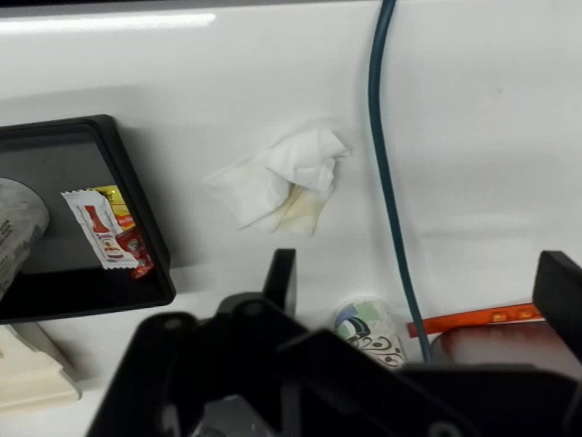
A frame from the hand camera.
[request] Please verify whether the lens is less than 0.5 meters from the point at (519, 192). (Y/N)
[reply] Y
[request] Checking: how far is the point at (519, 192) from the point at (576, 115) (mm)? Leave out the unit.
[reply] 78
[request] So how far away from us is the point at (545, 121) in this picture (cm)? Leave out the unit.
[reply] 34.6
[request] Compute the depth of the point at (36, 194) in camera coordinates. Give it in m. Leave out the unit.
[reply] 0.390
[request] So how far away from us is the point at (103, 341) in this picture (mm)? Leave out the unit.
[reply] 506
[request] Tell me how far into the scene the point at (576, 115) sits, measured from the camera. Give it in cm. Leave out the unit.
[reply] 34.2
